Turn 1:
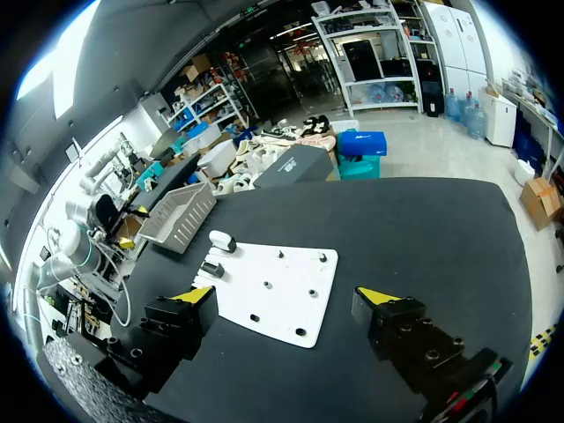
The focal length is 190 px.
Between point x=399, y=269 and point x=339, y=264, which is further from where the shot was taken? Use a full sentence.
When point x=339, y=264 and point x=399, y=269 are compared by camera distance, the farther is point x=339, y=264.

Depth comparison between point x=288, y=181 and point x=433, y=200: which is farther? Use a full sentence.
Ranking point x=288, y=181 and point x=433, y=200 by depth, the farther comes out as point x=288, y=181.

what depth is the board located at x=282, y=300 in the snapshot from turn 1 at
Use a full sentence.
The estimated depth of the board located at x=282, y=300 in the snapshot from turn 1 from the camera is 270 mm.

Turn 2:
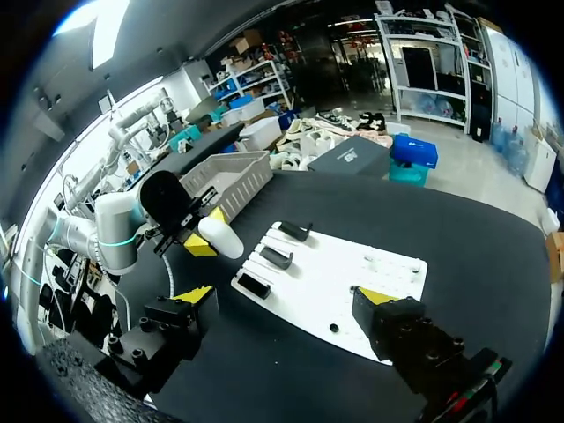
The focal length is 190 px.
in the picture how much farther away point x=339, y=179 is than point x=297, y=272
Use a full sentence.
From the viewpoint, point x=339, y=179 is farther than point x=297, y=272 by approximately 138 mm.

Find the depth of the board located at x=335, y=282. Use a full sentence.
The camera is separated from the board located at x=335, y=282 by 258 mm.

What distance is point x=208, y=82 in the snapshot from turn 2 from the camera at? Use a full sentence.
The estimated depth of point x=208, y=82 in the snapshot from turn 2 from the camera is 3571 mm.

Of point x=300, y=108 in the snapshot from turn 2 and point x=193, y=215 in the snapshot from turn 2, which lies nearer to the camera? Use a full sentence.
Comparing how far point x=300, y=108 in the snapshot from turn 2 and point x=193, y=215 in the snapshot from turn 2 are from the camera, the nearer is point x=193, y=215 in the snapshot from turn 2.

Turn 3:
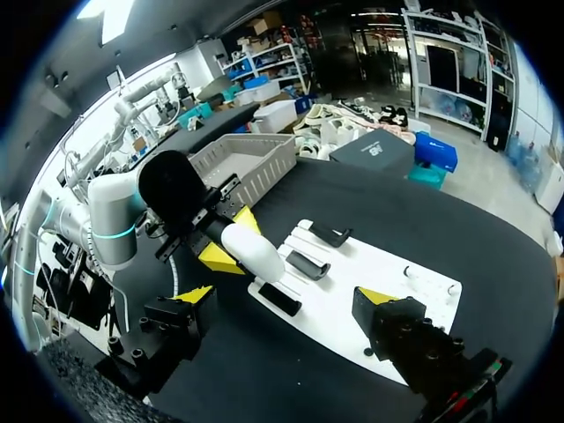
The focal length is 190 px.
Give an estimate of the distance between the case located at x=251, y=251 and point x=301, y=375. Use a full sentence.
Measured point to point, the case located at x=251, y=251 and point x=301, y=375 are 191 mm apart.

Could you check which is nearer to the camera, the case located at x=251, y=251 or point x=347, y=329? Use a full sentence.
Out of the case located at x=251, y=251 and point x=347, y=329, closest to the camera is the case located at x=251, y=251.

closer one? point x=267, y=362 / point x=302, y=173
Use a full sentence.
Of point x=267, y=362 and point x=302, y=173, the one in front from the camera's view is point x=267, y=362.

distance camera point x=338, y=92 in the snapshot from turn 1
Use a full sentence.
Measured from the camera, point x=338, y=92 in the snapshot from turn 1 is 3214 mm away.

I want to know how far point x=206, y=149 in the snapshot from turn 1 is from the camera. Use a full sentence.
Point x=206, y=149 in the snapshot from turn 1 has a depth from the camera of 2433 mm.

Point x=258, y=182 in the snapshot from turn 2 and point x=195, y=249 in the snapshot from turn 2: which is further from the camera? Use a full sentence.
Of point x=258, y=182 in the snapshot from turn 2 and point x=195, y=249 in the snapshot from turn 2, the one farther from the camera is point x=258, y=182 in the snapshot from turn 2.

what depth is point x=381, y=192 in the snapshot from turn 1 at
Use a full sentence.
Looking through the camera, point x=381, y=192 in the snapshot from turn 1 is about 338 mm away.

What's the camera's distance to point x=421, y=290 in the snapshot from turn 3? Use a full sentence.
The z-distance from the camera to point x=421, y=290 in the snapshot from turn 3 is 190 mm.

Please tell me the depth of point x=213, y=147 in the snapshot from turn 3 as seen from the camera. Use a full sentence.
The camera is separated from point x=213, y=147 in the snapshot from turn 3 by 595 mm.

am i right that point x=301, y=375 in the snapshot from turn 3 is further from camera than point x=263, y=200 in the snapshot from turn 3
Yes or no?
no

